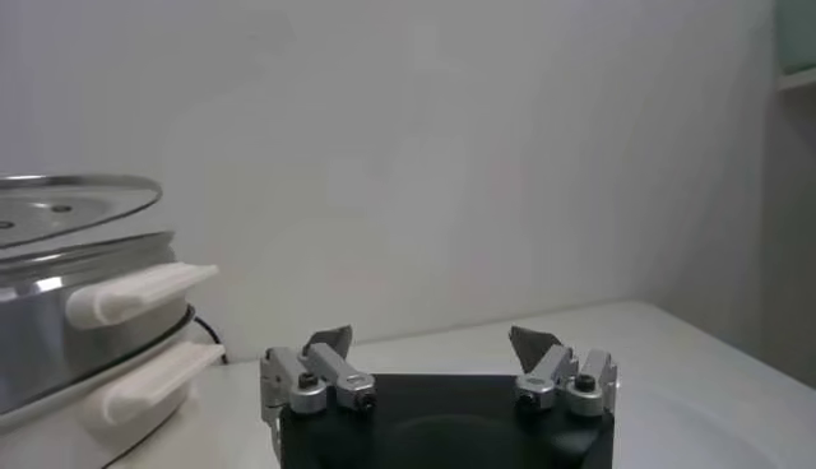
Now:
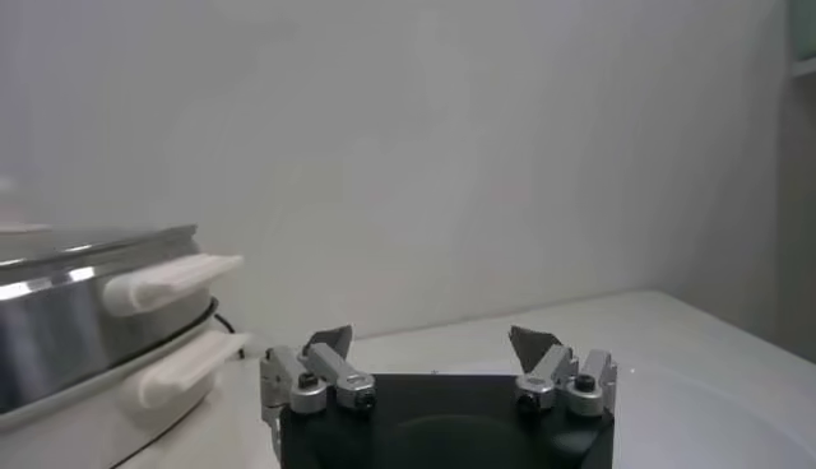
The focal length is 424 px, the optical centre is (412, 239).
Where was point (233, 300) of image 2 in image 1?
[215, 304]
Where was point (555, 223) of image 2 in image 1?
[543, 232]
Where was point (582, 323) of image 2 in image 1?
[568, 333]
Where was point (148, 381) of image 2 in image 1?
[113, 397]
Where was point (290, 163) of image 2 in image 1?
[276, 167]
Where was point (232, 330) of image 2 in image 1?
[215, 337]
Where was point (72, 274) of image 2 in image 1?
[38, 284]
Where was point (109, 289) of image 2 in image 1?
[72, 302]
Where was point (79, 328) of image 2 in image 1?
[40, 341]
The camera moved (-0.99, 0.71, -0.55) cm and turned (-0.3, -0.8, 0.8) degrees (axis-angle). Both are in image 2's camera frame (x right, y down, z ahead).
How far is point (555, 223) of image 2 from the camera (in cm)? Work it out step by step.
Same point in image 1: (543, 232)
Lens distortion: small
With the camera's turn undone = (543, 232) rotated by (0.3, 0.8, -0.8) degrees = (549, 228)
Parallax in x = 549 - 555 = -6 px, too small to triangulate
Estimated depth ≈ 61.6 cm
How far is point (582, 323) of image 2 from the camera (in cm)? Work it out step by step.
Same point in image 1: (568, 333)
Lens distortion: small
With the camera's turn undone = (568, 333) rotated by (0.3, 0.8, -0.8) degrees = (576, 329)
Parallax in x = 576 - 582 = -6 px, too small to triangulate
Estimated depth ≈ 54.8 cm
